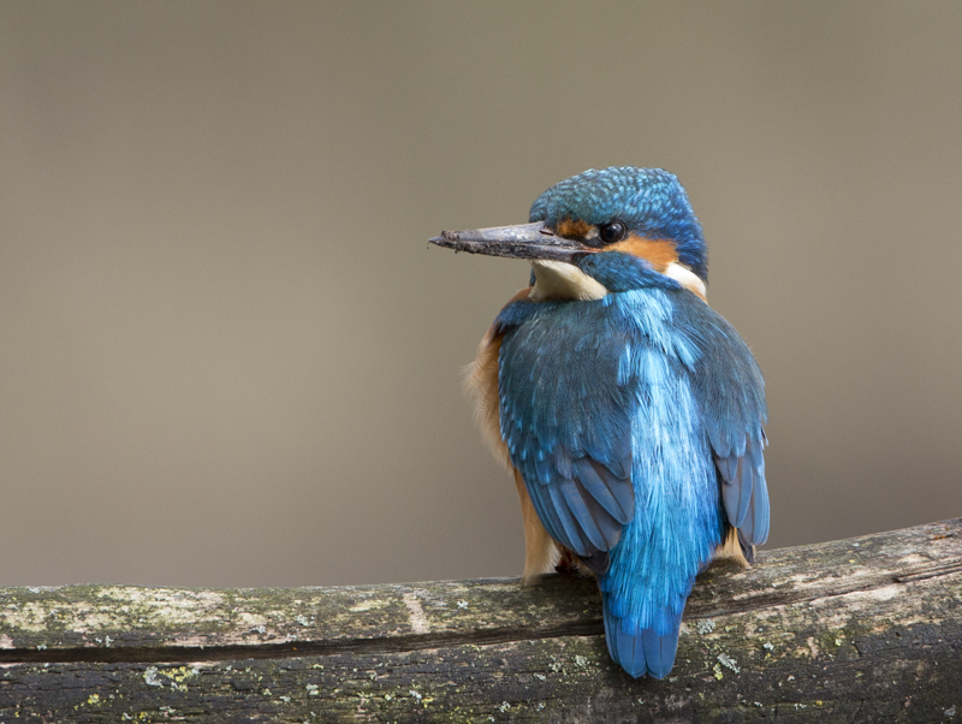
width of the bird in scene: 2.6 inches
camera depth of the bird: 12.0 inches
